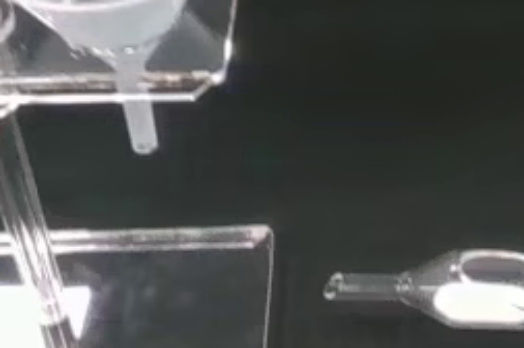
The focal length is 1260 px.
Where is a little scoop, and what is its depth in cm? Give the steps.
Location: (479, 286)
Endpoints: (437, 319), (439, 255)
Span in the image = √((439 - 437)² + (319 - 255)²) = 64 px
True span ≈ 2.9 cm
Depth = focal length · true span / span in the image = 1260 · 2.9 / 64 = 57.1 cm
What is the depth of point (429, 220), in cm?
64.0
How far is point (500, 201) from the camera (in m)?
0.650
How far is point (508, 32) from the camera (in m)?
0.754
